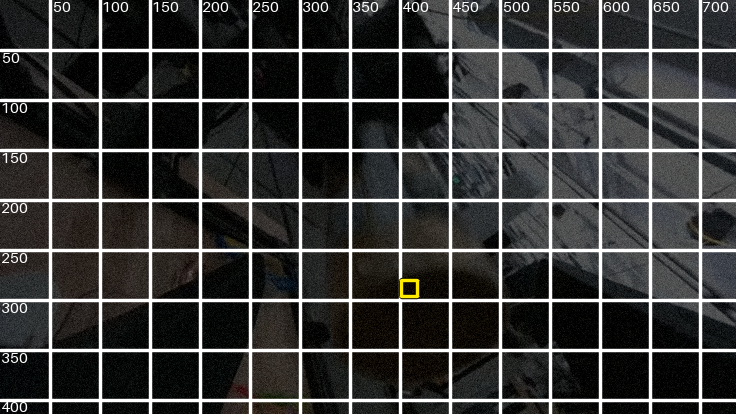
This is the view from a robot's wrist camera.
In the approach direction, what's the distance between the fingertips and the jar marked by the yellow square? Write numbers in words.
Six millimetres.
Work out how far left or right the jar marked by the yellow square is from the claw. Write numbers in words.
Right three millimetres.
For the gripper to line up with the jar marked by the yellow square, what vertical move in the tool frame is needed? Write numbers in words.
Down nine millimetres.
